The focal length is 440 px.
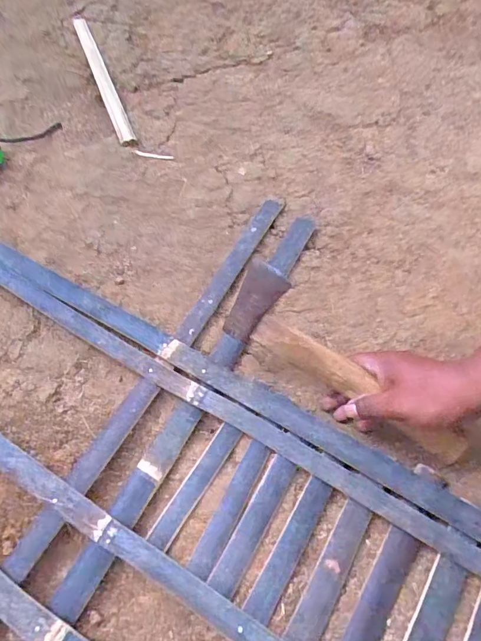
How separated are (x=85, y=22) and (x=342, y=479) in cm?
98.1

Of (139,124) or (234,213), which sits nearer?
(234,213)

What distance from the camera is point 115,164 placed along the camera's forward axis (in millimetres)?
704

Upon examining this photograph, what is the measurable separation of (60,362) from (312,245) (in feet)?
1.180

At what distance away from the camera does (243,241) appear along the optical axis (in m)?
0.599

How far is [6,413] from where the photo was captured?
1.689 ft

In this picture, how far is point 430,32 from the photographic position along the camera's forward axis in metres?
0.846

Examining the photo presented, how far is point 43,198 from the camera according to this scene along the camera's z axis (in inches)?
26.60

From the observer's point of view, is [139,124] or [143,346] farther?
[139,124]

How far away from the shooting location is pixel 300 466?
45.1 centimetres

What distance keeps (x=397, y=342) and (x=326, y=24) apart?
27.96 inches

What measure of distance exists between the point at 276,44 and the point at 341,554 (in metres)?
0.889

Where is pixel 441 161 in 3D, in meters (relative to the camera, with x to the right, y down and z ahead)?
(0.309, -0.245, 0.679)

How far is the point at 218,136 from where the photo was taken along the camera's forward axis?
28.58 inches

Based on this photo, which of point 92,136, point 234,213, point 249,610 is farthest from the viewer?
point 92,136

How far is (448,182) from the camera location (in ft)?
2.151

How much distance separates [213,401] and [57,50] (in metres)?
0.802

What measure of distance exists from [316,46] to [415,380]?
0.735m

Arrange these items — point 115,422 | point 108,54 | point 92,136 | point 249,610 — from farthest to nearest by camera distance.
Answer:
point 108,54, point 92,136, point 115,422, point 249,610

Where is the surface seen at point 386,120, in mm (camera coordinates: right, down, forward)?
(244, -333, 734)

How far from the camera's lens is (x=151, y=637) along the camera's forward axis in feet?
1.319

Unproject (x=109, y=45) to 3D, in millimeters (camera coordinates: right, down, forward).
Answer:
(-254, -536, 857)

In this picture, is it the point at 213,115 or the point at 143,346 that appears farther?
the point at 213,115
